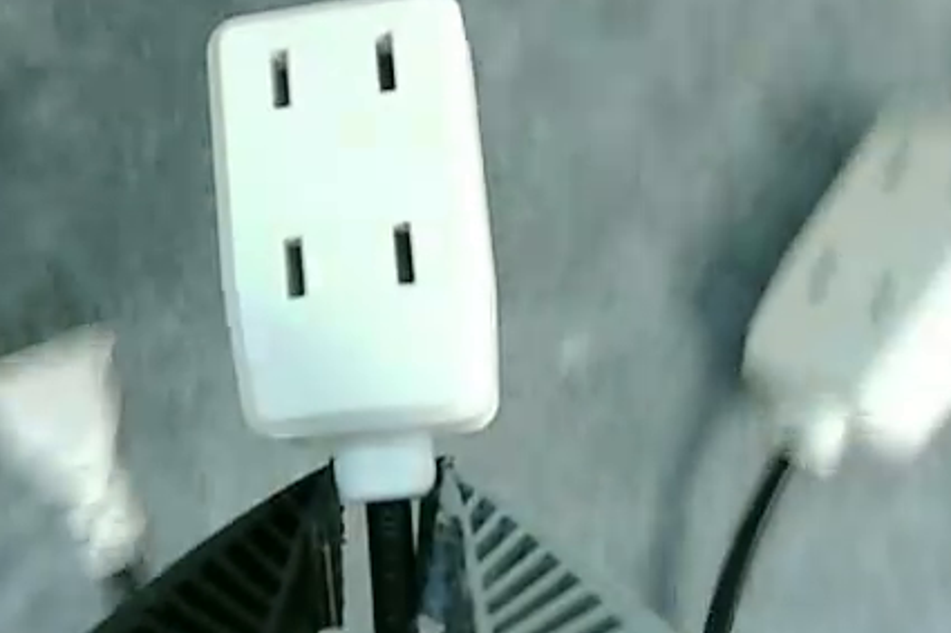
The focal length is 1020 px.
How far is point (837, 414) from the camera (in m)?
0.163
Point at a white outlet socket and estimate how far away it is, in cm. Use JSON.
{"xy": [356, 229], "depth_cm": 11.1}
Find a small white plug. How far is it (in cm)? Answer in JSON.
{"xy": [57, 432], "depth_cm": 18.8}
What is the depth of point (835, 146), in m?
0.164
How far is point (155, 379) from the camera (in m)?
0.187
